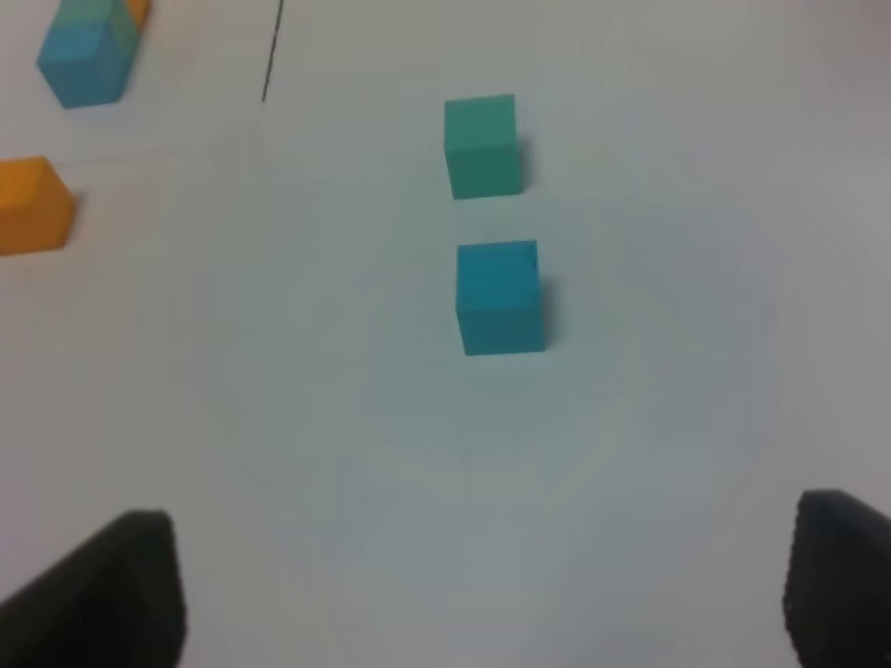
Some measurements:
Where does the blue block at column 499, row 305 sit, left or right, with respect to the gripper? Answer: right
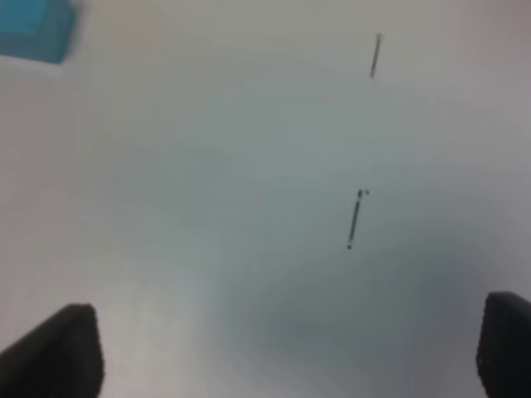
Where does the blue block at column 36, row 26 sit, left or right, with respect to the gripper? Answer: left
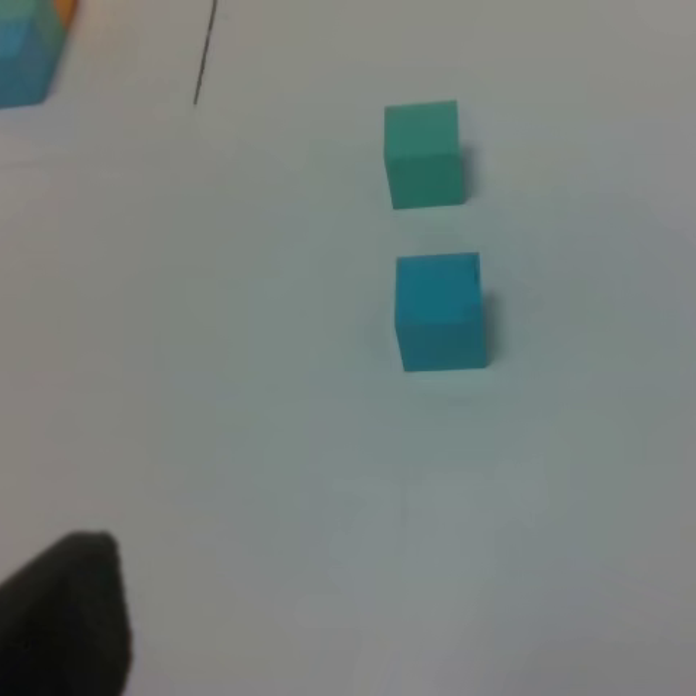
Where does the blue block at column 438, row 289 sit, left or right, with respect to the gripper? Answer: right
